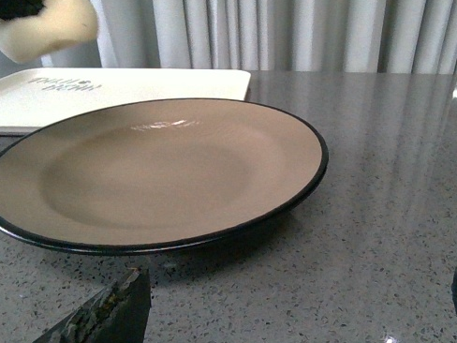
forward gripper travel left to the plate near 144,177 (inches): 7.2
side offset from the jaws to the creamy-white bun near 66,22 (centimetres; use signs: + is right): -14.1
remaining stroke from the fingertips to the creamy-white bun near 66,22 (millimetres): 196
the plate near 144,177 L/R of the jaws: left
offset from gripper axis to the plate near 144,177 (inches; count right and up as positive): [-4.0, -2.6]
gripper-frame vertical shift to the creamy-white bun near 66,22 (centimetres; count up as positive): 4.5
